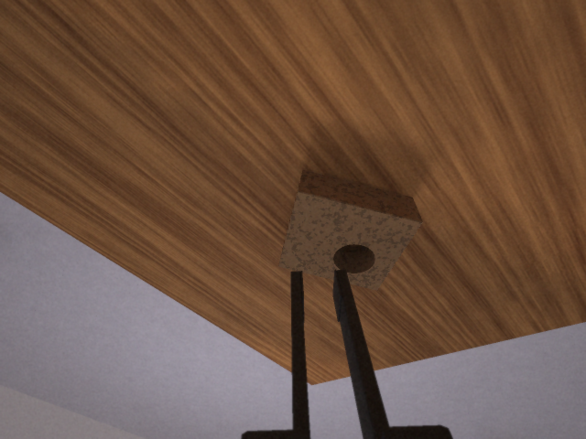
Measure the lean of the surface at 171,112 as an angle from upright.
About 90°.
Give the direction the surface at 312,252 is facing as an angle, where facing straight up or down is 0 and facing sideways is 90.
About 0°.
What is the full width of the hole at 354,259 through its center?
About 2.4cm.
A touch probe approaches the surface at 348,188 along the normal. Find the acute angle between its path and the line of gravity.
About 90°.
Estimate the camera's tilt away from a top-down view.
About 38°.
